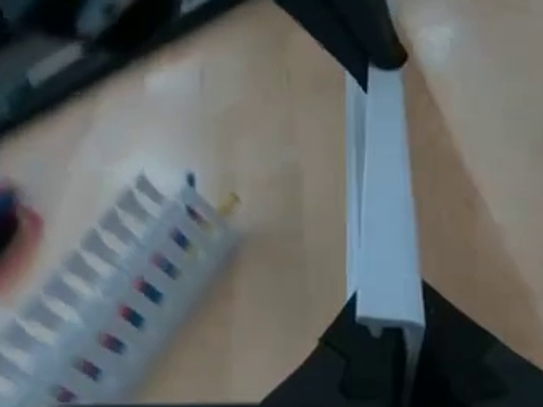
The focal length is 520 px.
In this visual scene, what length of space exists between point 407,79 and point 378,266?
262mm

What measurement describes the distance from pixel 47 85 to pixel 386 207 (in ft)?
2.084

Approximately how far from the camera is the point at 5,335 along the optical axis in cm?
26.5

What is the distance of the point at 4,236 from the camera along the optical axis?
1.431 ft

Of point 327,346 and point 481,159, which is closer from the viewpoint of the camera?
point 327,346

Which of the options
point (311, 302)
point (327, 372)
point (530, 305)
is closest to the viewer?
point (327, 372)

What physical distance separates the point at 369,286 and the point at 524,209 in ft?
0.523

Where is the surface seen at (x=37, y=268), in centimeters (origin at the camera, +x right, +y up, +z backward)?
(-16.3, -4.6, -39.6)

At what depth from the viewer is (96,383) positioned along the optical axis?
0.247m

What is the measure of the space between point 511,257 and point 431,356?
145 mm

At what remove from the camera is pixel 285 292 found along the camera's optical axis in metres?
0.250

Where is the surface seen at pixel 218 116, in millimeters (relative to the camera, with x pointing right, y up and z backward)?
(-39, 68, -417)

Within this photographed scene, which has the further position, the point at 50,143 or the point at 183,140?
the point at 50,143

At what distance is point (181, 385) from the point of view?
24.6 centimetres

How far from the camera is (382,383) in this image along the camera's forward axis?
0.061 m

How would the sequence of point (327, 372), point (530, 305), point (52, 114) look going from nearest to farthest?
point (327, 372), point (530, 305), point (52, 114)

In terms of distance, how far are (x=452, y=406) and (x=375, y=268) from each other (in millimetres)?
26

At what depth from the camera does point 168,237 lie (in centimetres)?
25.7

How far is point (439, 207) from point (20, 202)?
0.393m

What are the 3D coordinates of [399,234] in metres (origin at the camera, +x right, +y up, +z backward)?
(0.023, -0.006, -0.089)

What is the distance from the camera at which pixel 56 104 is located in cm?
62.8

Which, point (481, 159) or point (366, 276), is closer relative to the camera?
point (366, 276)

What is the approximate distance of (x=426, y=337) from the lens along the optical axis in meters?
0.075
